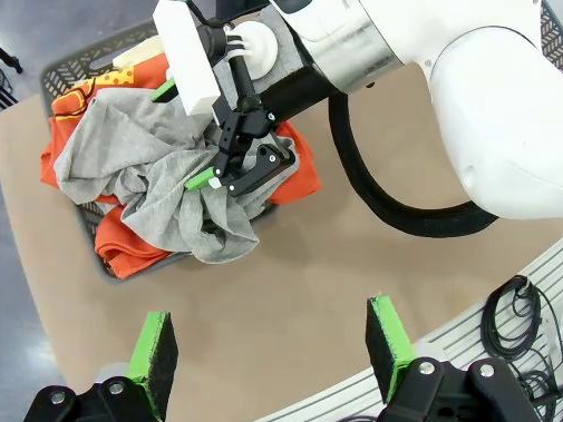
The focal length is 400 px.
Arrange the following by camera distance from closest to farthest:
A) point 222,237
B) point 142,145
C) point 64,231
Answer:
1. point 142,145
2. point 222,237
3. point 64,231

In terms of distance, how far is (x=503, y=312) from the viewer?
759 mm

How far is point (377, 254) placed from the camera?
1.939 feet

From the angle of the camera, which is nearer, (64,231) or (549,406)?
(64,231)

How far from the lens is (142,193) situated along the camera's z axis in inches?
15.70

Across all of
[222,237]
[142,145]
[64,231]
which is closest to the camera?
[142,145]

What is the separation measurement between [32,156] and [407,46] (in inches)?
21.84

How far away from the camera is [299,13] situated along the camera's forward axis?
0.236 meters

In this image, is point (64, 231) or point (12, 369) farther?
point (12, 369)

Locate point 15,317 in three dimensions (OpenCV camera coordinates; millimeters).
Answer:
(-998, 418, 1260)

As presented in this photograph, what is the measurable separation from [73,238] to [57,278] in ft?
0.211

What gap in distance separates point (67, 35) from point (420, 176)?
5.243ft

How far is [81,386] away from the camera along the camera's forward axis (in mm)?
498

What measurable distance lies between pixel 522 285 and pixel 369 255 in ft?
1.446

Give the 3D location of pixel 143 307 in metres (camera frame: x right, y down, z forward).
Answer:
(-0.191, 0.137, 0.532)

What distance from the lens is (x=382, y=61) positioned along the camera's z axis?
0.846 feet

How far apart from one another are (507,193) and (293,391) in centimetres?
44.1

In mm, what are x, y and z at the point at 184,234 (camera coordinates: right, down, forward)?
(-94, 23, 384)

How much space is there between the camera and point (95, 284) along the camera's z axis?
0.527 metres

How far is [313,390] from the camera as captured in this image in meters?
0.547

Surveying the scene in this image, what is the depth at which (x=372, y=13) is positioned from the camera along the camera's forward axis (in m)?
0.232

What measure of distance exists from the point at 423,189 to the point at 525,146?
43.5cm
